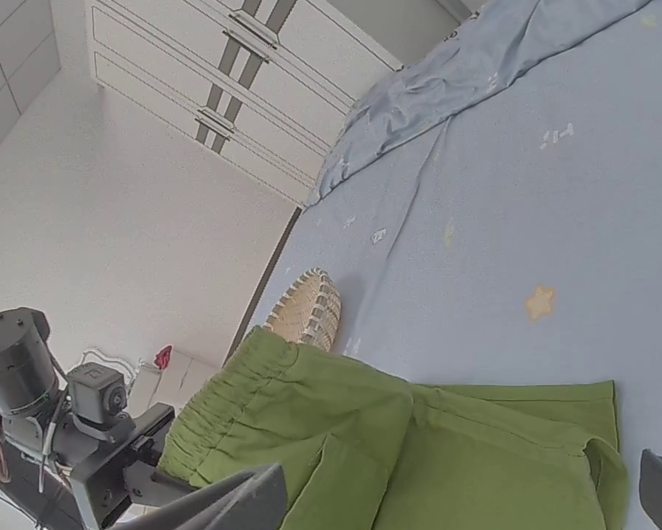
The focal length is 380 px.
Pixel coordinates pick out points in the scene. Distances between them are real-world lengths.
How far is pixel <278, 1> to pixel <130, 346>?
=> 9.9 ft
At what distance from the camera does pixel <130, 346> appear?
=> 10.9 ft
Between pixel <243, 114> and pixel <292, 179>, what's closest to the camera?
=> Pixel <243, 114>
